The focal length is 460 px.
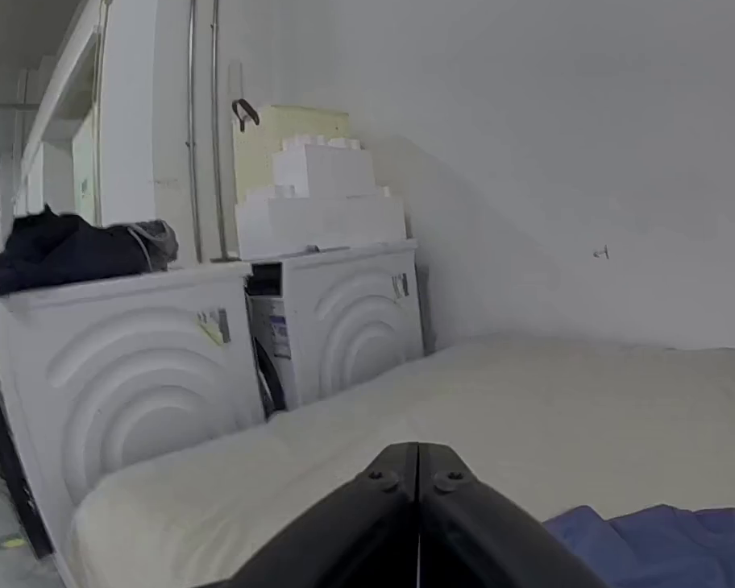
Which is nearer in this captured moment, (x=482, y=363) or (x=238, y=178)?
(x=482, y=363)

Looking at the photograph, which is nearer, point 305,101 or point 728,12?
point 728,12

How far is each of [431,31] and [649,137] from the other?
861mm

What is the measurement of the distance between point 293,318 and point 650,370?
33.39 inches

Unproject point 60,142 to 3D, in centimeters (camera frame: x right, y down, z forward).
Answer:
(-304.8, -138.0, 369.3)

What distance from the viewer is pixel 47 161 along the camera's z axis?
12.119ft

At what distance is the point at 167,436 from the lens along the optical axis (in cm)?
86.2

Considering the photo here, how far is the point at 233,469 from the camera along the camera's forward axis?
70.3 centimetres

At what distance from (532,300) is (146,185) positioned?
1.554 m

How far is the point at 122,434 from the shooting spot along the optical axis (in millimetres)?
790

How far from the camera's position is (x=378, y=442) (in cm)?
76.9

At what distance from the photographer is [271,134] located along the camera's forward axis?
138.0cm

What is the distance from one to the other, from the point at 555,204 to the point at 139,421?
122.4 cm

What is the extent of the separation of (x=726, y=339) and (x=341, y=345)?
1063mm

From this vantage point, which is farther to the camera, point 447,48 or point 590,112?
point 447,48

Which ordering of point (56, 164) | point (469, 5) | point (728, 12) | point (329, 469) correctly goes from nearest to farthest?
point (329, 469)
point (728, 12)
point (469, 5)
point (56, 164)

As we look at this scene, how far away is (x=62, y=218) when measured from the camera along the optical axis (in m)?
0.869

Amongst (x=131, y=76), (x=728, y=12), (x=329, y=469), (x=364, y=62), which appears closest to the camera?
(x=329, y=469)

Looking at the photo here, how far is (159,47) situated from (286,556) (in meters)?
2.104

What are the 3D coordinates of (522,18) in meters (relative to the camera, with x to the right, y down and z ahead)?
(0.477, -0.870, 1.208)

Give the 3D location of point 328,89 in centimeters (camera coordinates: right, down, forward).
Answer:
(-18.5, -88.0, 184.0)

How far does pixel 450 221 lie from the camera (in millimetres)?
1534

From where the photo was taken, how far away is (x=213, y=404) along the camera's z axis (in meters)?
0.950
